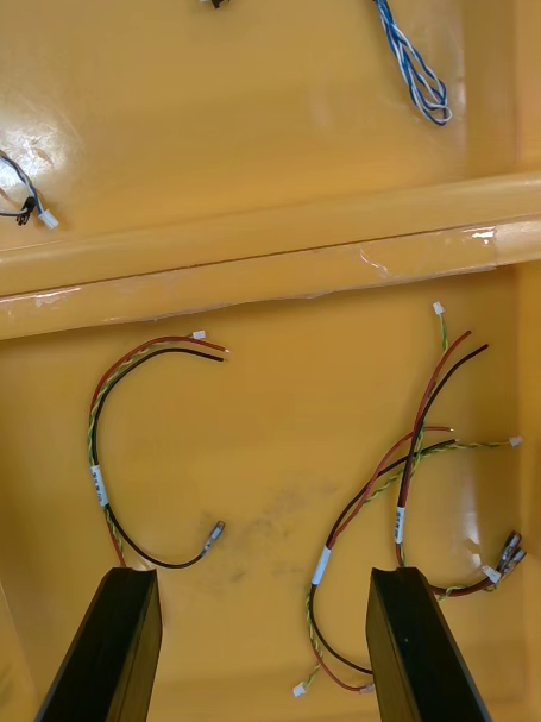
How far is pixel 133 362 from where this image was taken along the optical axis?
23.9cm

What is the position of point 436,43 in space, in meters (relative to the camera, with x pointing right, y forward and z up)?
(0.074, 0.206, 0.142)

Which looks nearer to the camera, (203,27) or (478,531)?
(203,27)

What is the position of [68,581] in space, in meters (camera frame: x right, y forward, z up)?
(-0.116, 0.269, -0.127)

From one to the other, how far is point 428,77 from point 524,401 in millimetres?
165

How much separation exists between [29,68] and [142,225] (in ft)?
0.273

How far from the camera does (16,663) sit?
27.7cm

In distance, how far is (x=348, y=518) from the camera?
0.849 ft

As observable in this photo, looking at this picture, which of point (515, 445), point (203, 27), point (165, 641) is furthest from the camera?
point (165, 641)

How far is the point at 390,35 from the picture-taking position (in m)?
0.203

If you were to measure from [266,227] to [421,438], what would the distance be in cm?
14.7

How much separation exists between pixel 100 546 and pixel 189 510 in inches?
2.21

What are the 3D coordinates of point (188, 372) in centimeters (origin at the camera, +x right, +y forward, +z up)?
(-4.2, 24.1, -0.6)

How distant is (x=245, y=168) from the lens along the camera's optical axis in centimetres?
21.7

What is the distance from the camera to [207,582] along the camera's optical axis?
26.9 centimetres

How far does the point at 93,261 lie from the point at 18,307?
3.3 centimetres

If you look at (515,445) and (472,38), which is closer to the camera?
(472,38)

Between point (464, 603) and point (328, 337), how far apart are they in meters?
0.179

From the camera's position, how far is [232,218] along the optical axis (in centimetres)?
16.4

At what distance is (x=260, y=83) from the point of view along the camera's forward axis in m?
0.209

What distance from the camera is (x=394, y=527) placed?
26.3cm

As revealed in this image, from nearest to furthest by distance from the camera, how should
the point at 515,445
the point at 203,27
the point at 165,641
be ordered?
the point at 203,27, the point at 515,445, the point at 165,641

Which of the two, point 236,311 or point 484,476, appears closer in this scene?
point 236,311
